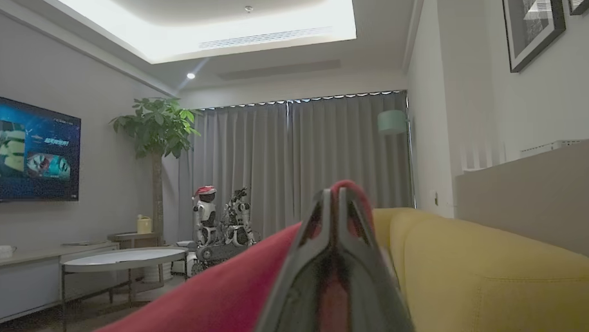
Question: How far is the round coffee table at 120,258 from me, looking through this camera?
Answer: Depth: 2.299 metres.

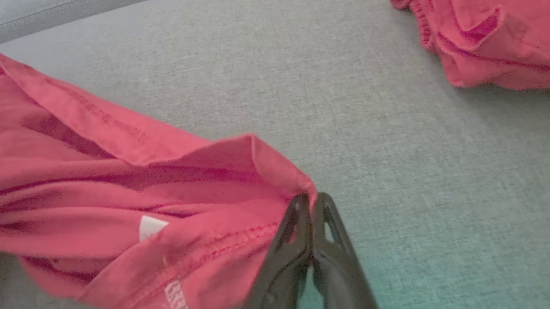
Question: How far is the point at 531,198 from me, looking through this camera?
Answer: Depth: 0.134 metres.

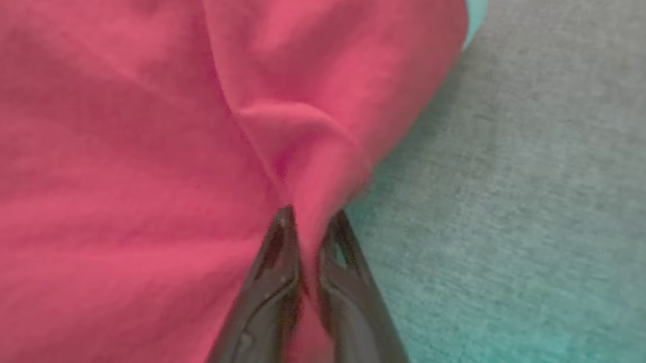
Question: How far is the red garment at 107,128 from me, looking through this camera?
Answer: Depth: 0.101 metres.

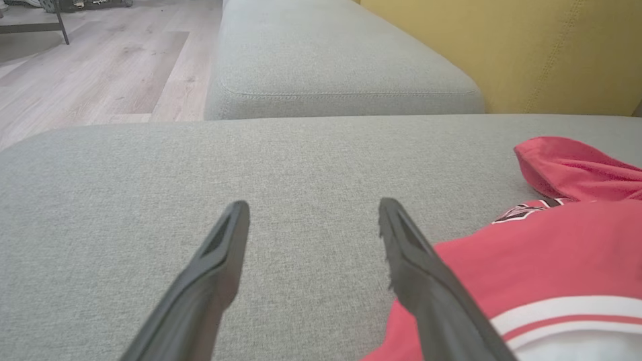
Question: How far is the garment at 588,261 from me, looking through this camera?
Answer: Depth: 0.175 metres.

